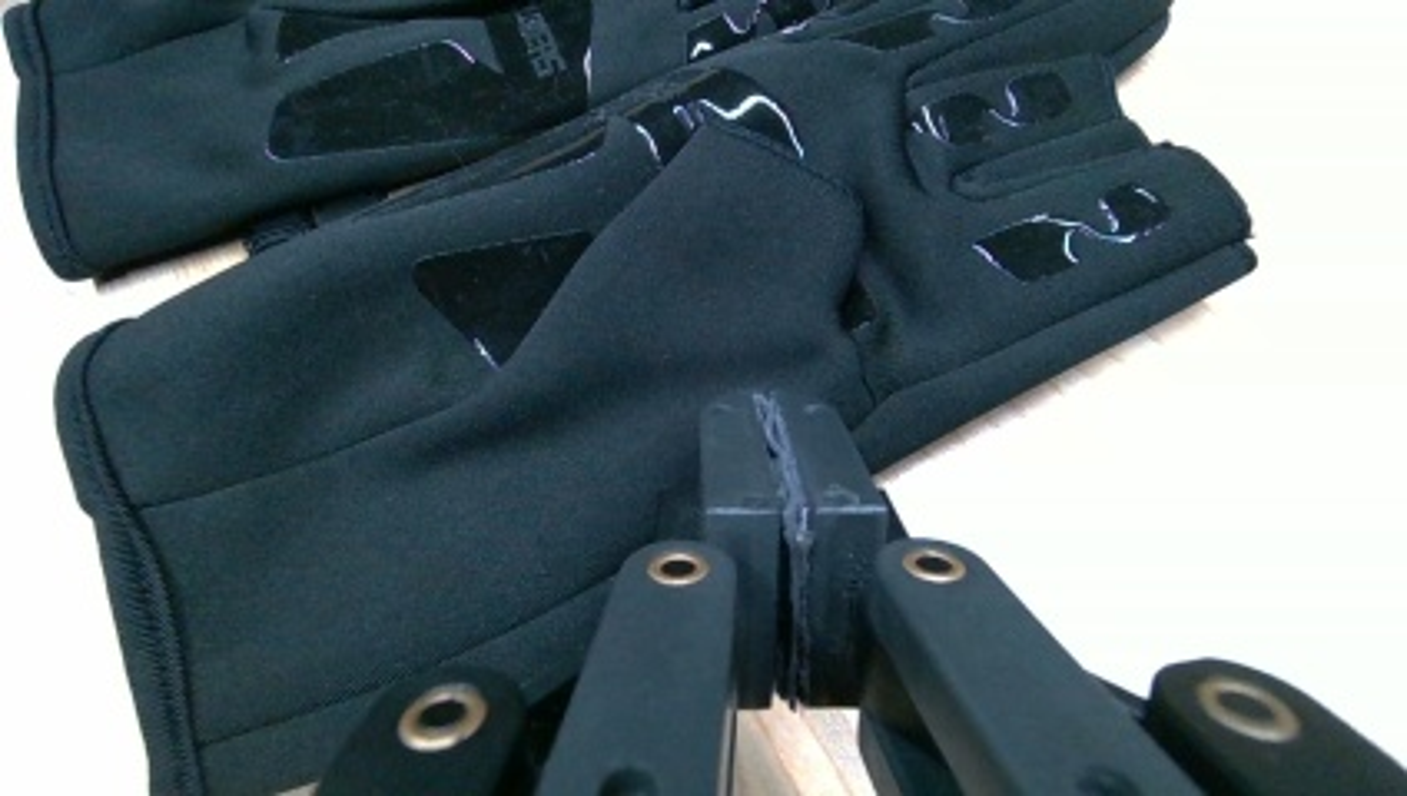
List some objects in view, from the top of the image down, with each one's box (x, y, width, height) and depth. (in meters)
- black glove: [7, 0, 816, 279], 0.156 m
- black glove: [60, 3, 1191, 790], 0.124 m

